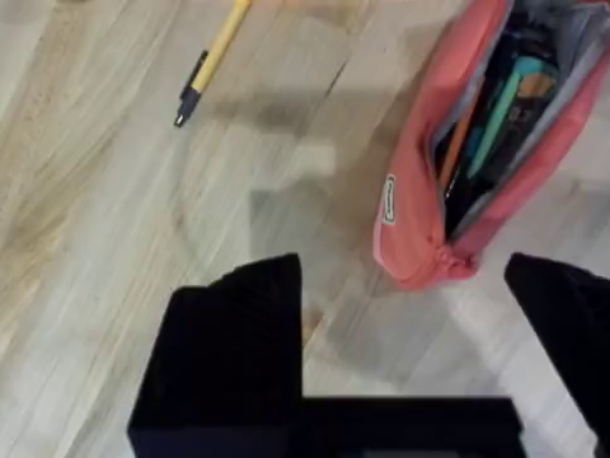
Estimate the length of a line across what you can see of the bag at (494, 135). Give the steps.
Actual size: about 9.9 cm
Opposite edges: (415, 102), (559, 162)
Size in pixels = sqrt((559 - 415)^2 + (162 - 102)^2) = 156 px
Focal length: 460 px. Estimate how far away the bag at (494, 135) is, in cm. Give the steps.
Depth = focal length * actual size / size in pixels = 460 * 9.9 / 156 = 29.2 cm
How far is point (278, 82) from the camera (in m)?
0.374
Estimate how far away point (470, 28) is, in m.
0.288
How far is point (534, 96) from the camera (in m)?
0.331
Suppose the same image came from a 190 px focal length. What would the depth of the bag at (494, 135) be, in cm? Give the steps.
Depth = focal length * actual size / size in pixels = 190 * 9.9 / 156 = 12.1 cm
